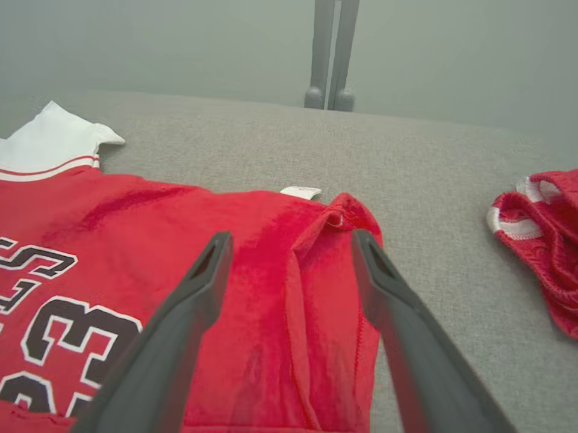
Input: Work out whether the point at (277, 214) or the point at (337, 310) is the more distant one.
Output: the point at (277, 214)
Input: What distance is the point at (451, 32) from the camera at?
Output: around 54.1 cm
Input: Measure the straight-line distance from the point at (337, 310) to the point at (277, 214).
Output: around 8.0 cm
